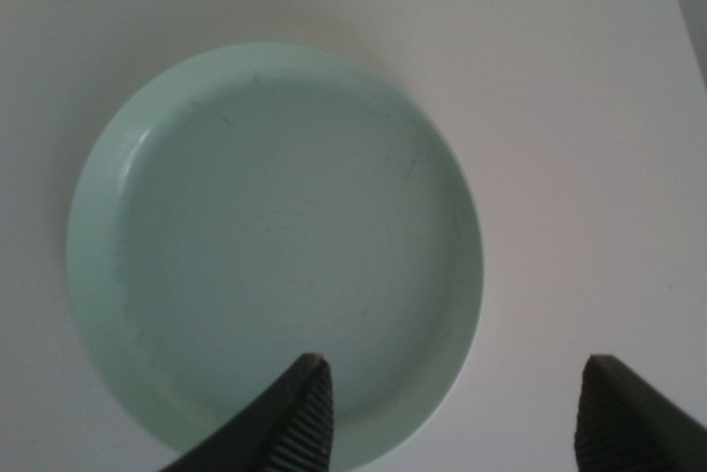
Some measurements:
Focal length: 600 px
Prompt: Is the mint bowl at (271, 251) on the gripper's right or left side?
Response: Left.

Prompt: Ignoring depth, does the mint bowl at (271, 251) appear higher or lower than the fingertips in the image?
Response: Higher.

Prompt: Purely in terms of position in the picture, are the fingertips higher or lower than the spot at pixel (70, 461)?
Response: Higher.

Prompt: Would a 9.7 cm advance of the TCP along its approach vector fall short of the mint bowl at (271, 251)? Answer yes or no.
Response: Yes.

